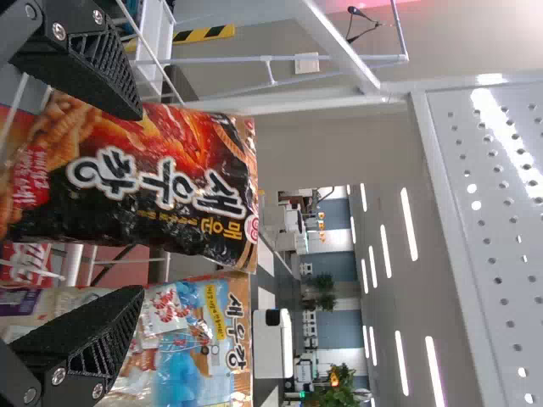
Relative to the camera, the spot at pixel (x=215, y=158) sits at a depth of 30 centimetres.
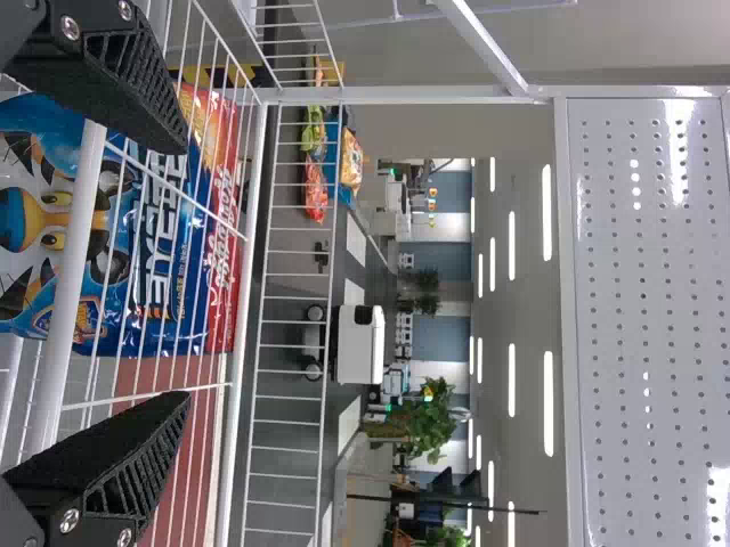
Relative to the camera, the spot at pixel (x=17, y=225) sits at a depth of 38 centimetres.
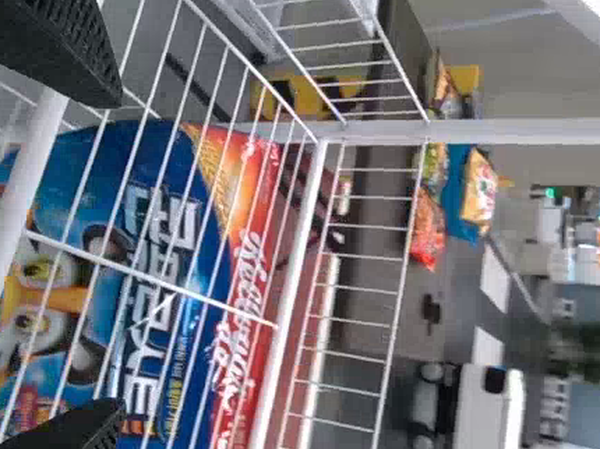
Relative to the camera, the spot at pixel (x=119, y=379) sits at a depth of 39 centimetres.
